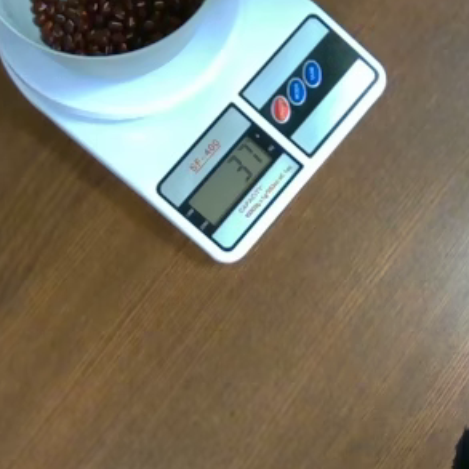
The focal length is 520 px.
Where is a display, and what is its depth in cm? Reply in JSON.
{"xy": [237, 173], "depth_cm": 29.7}
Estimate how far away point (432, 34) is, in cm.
32.9
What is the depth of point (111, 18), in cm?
27.5
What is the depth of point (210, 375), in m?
0.301
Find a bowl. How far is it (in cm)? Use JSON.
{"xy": [109, 69], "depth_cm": 24.9}
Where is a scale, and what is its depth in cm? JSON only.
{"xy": [215, 132], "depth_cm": 29.6}
